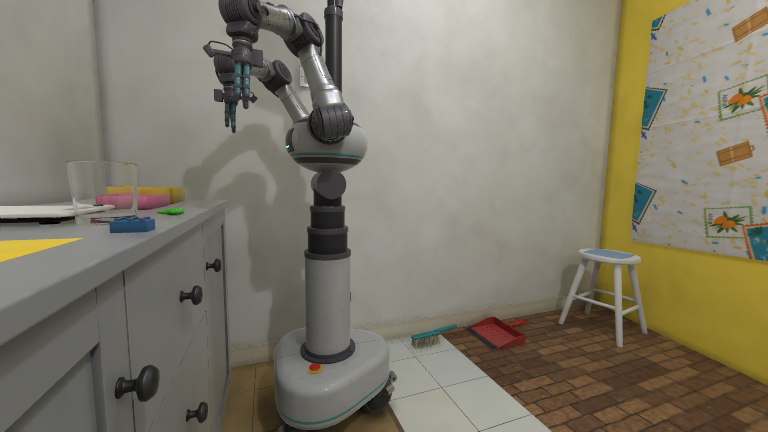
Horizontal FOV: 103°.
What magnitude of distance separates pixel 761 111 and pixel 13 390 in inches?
87.87

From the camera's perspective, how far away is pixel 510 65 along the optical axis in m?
1.75

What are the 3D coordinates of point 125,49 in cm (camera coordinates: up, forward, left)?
(61.6, 113.6, 95.6)

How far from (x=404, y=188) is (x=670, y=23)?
173.5 centimetres

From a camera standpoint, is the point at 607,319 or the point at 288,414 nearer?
the point at 288,414

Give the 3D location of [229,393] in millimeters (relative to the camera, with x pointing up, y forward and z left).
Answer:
(-696, 1206, 606)

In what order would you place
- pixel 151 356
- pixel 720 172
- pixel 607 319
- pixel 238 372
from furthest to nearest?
pixel 607 319 > pixel 720 172 > pixel 238 372 > pixel 151 356

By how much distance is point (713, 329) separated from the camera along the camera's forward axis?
150.0 cm

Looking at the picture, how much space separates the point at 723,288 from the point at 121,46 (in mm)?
2776

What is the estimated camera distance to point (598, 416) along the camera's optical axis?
1114mm

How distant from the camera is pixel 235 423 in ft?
3.47

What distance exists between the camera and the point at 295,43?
0.79 m

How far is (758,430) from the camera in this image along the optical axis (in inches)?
41.77

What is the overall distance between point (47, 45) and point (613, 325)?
2772 mm

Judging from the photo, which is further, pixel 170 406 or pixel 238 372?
pixel 238 372

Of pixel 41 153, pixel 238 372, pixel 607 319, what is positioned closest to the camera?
pixel 41 153

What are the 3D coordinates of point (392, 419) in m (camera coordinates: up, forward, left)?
(-0.719, 1.086, -0.030)

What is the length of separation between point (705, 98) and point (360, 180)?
1758 millimetres

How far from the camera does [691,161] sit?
5.202 ft

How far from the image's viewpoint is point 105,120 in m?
1.14

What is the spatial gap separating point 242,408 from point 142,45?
140.0 cm

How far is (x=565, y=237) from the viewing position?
2046mm

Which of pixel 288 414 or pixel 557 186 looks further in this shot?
pixel 557 186
